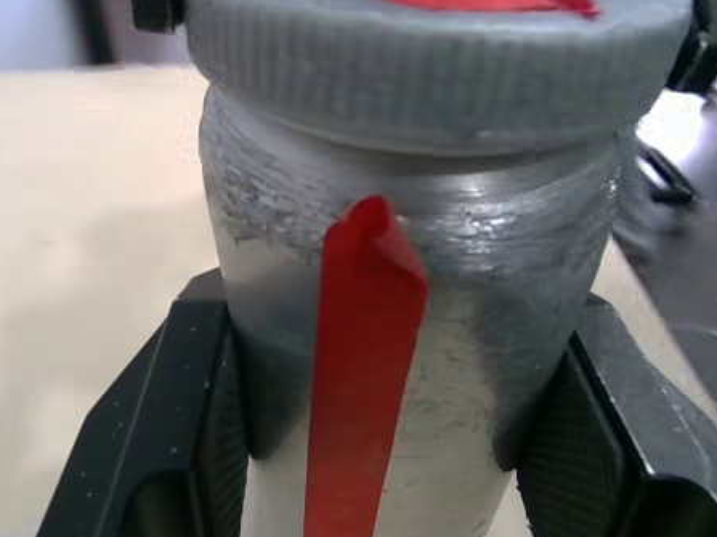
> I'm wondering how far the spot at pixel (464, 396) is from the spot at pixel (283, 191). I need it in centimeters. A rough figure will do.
3 centimeters
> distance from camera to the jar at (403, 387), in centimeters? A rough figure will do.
6 centimeters
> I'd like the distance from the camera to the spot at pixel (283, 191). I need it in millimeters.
58 millimeters
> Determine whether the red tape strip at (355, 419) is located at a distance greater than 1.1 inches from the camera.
yes
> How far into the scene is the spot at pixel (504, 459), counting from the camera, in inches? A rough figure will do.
3 inches
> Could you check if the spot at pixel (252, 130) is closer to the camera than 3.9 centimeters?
no
